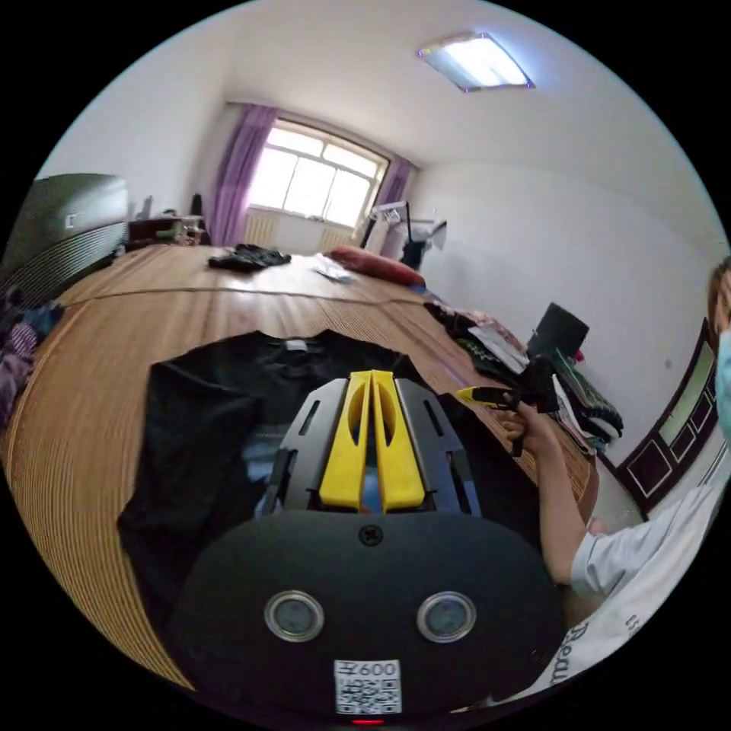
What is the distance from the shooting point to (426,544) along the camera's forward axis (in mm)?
44

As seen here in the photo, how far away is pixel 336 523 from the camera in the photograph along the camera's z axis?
0.049 m

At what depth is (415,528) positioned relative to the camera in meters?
0.047
